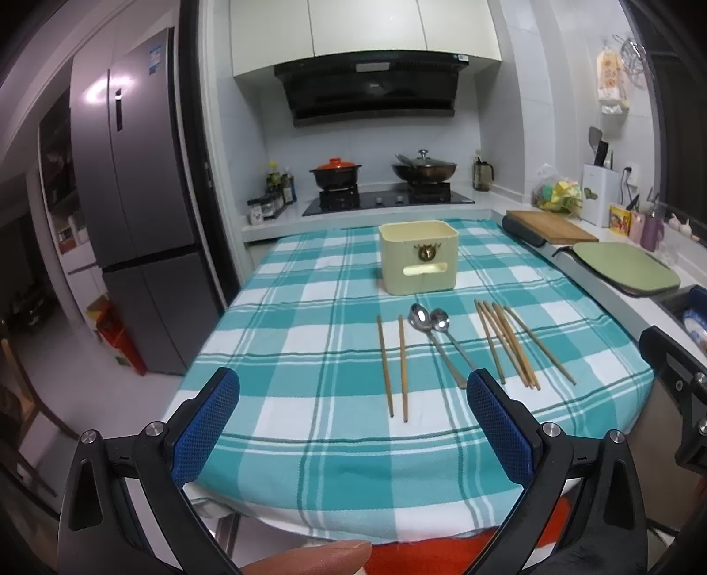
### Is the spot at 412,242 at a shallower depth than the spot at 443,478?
No

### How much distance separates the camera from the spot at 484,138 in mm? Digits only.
1243

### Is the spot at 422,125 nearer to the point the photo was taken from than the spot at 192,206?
No

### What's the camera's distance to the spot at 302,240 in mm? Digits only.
976

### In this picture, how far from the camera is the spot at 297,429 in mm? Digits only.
313

